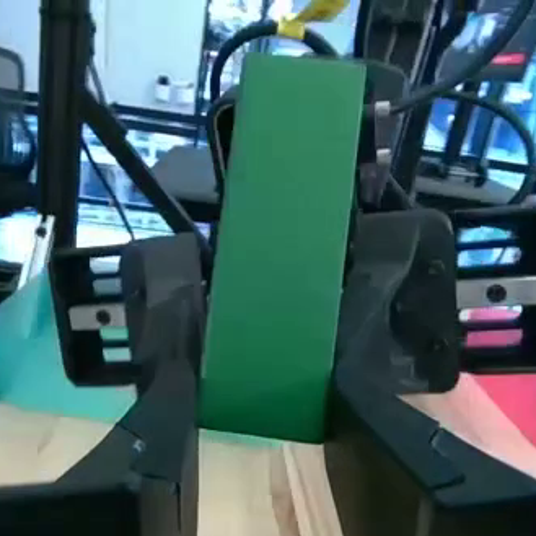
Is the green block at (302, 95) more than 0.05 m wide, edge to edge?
no
